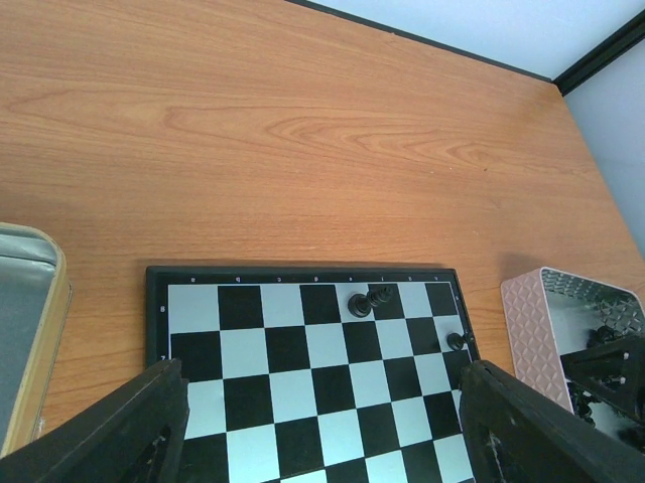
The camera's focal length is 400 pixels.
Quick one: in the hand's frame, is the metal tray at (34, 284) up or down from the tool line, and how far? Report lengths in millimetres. The up/down offset of the metal tray at (34, 284) from the tool axis, in the gripper's own frame, is 53 millimetres down.
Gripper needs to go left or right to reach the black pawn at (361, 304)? Hmm, right.
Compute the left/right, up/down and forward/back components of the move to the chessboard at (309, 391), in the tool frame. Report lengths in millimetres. Go 10 millimetres left, 138 millimetres down and 134 millimetres forward.
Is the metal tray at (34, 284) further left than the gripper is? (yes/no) yes
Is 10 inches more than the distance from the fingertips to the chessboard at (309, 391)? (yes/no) yes
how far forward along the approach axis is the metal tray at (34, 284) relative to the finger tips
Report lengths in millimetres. The metal tray at (34, 284): 135 millimetres.
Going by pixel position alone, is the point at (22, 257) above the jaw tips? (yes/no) Yes.
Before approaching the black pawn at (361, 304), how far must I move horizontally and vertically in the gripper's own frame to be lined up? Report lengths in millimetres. The in-plane displacement from the gripper axis to the black pawn at (361, 304) amounts to 29 millimetres right and 102 millimetres down.
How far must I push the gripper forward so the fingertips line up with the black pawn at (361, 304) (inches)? Estimated 7.5 inches.
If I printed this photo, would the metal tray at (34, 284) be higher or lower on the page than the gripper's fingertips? In the photo, the metal tray at (34, 284) appears higher than the gripper's fingertips.
